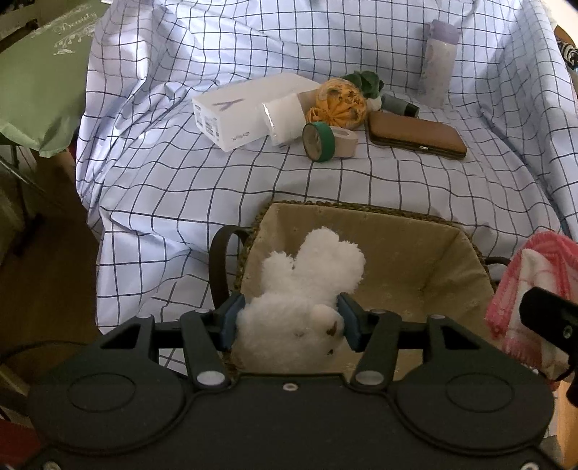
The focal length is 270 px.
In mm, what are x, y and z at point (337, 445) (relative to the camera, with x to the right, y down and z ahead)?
(9, 40, 40)

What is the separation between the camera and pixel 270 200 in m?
0.278

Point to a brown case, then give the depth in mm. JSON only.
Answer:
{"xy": [415, 137], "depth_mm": 327}

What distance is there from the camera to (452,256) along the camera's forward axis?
0.862 ft

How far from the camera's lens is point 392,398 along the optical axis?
1.99 inches

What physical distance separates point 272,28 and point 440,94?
14.41 inches

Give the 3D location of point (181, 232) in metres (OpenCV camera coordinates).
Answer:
(-0.121, -0.004, 0.281)

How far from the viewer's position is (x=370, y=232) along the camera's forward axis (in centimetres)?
27.3

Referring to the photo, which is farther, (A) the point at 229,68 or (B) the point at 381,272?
(A) the point at 229,68

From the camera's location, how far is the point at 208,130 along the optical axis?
330 mm

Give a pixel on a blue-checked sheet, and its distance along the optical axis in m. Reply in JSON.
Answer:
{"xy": [181, 188], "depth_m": 0.297}

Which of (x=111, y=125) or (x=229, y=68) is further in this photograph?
(x=229, y=68)

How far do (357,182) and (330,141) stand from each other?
0.055 m

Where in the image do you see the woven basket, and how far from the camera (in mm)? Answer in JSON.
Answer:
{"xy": [361, 210], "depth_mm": 269}

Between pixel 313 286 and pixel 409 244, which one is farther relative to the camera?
pixel 409 244

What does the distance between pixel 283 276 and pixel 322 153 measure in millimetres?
189

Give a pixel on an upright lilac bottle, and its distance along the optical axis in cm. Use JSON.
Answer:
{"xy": [437, 62], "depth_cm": 37.3}

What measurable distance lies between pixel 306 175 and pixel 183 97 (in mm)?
346

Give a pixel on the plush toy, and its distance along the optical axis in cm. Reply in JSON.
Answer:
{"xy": [307, 289], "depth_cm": 14.2}

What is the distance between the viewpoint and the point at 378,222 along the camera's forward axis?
0.267 metres

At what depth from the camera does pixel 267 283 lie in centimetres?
14.8

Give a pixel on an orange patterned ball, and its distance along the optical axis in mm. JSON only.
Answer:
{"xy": [340, 105], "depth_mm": 336}

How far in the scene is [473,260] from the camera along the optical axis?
0.773 feet
